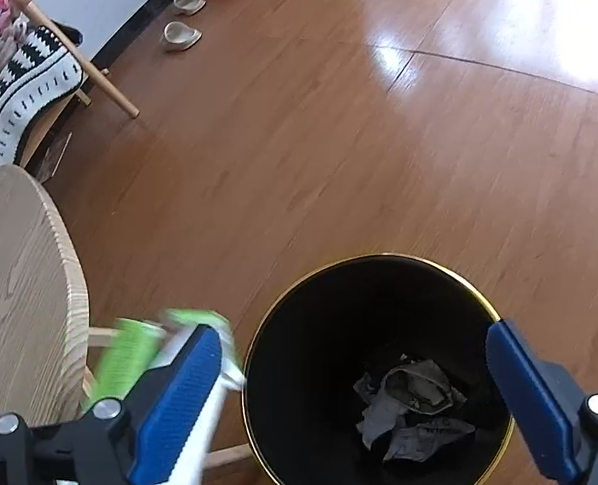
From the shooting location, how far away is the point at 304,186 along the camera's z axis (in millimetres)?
758

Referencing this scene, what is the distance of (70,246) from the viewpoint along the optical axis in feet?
0.860

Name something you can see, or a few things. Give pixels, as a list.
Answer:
- round wooden table [4,293]

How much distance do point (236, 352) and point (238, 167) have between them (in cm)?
41.3

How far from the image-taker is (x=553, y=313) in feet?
1.513

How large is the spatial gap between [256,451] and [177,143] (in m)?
0.902

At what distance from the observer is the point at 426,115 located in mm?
702

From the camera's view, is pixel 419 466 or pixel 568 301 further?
pixel 568 301

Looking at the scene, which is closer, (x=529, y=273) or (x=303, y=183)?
(x=529, y=273)

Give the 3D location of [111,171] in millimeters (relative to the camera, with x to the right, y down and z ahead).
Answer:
(-617, -220, 1153)

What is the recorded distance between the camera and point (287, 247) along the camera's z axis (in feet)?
2.345

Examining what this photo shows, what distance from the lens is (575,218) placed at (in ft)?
1.626

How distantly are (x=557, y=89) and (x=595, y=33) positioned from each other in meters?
0.244

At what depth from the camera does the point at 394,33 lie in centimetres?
85.3

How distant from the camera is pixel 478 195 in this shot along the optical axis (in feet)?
1.930

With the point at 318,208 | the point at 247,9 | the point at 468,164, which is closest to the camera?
the point at 468,164

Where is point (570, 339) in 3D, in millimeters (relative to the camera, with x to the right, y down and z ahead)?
(371, 142, 435)

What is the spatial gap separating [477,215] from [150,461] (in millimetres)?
605
